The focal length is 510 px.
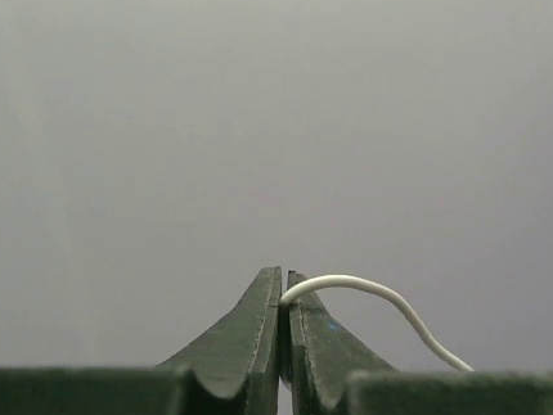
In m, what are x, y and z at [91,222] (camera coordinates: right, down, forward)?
(-0.172, 0.015, 0.474)

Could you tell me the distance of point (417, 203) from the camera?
0.544 metres

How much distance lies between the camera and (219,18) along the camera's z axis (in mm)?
526

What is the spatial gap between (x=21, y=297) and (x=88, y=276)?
59mm

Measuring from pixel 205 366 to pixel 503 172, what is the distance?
570mm

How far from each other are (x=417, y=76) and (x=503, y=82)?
11.2 cm

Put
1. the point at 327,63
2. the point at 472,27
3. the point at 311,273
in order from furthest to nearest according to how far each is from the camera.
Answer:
the point at 472,27, the point at 327,63, the point at 311,273

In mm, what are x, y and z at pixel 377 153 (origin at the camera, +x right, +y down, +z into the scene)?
(109, -58, 542)

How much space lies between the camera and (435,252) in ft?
1.776

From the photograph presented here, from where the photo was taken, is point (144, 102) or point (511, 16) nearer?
point (144, 102)

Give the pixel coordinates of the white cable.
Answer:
(394, 296)

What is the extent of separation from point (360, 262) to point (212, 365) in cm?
45.6

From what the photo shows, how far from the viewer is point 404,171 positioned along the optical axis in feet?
1.791

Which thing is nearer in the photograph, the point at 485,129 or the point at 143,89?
the point at 143,89

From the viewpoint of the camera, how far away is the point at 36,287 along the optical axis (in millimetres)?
457

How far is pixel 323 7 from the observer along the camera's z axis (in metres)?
0.551

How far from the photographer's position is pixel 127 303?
46.9cm

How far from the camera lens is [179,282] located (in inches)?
18.96
